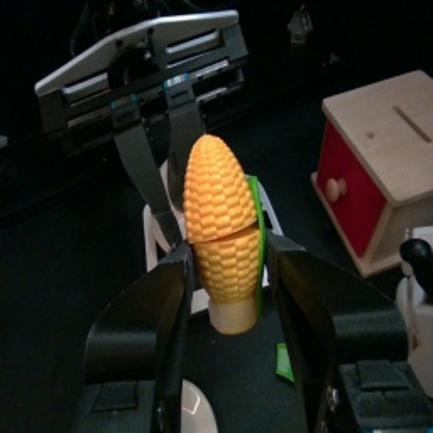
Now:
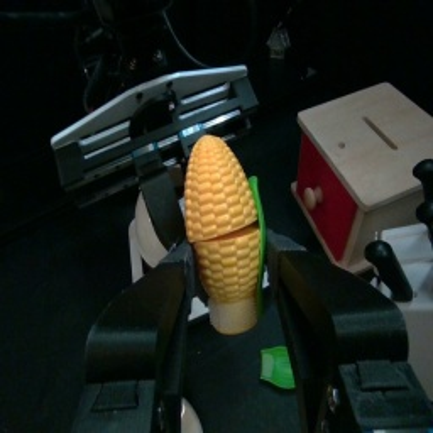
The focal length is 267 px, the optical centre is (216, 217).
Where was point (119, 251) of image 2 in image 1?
[132, 234]
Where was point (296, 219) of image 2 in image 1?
[316, 211]
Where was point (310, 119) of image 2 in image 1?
[336, 106]
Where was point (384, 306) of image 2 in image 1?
on the gripper
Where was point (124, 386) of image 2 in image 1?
on the gripper
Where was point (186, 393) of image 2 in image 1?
[200, 383]
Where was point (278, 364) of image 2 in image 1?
hidden
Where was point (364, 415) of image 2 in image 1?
on the gripper
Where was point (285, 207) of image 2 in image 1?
[304, 198]
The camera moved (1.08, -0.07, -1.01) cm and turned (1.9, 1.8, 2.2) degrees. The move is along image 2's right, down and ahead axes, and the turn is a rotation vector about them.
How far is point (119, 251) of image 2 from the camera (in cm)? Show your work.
Same point in image 1: (132, 234)
Lens distortion: small, but non-square pixels can throw off triangulation
Depth by eye ≈ 39.5 cm
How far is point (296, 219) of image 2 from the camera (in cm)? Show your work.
Same point in image 1: (316, 211)
Lens distortion: small
Without the rotation = (316, 211) rotated by (-1.9, -1.8, -2.2) degrees = (306, 216)
Parallax in x = 306 − 296 = 10 px
Pixels from centre = 306 − 216 = 90 px
Depth = (focal length × move right − pixels from centre × move ahead) ÷ parallax = (267 × 1.08 − 90 × (-1.01)) ÷ 10 = (288.36 − (-90.9)) ÷ 10 = 379.26 ÷ 10 = 37.9 cm
